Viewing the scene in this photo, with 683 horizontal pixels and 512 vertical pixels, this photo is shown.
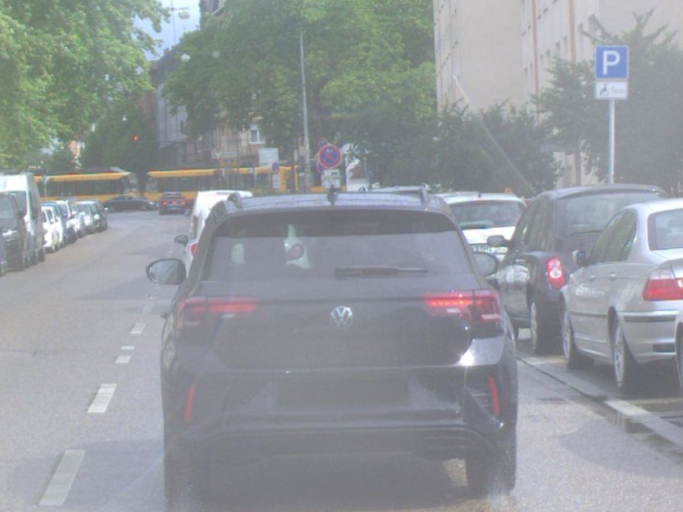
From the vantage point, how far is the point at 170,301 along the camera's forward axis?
12.9m

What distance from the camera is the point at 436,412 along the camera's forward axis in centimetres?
1284

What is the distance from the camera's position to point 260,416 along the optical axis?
12.6m

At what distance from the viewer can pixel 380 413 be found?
12833 millimetres

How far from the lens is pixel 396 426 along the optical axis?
12846mm

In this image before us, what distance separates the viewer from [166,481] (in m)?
12.9

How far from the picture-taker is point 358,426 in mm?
12845

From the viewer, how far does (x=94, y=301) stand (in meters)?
12.9
